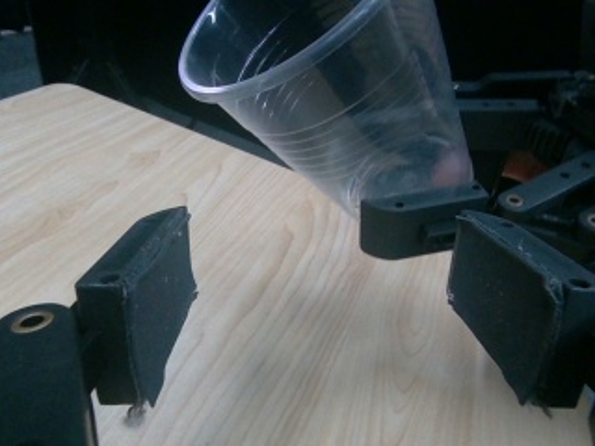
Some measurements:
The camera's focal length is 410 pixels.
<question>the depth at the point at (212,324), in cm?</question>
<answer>About 26.7 cm.</answer>
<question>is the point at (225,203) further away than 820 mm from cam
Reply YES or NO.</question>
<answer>NO.</answer>
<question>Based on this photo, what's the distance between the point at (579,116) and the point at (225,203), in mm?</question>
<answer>About 276 mm.</answer>
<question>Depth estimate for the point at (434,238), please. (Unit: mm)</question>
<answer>About 132 mm.</answer>
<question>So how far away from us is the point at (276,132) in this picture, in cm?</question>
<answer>About 10.4 cm.</answer>
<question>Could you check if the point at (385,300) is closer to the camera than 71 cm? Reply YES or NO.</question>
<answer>YES.</answer>
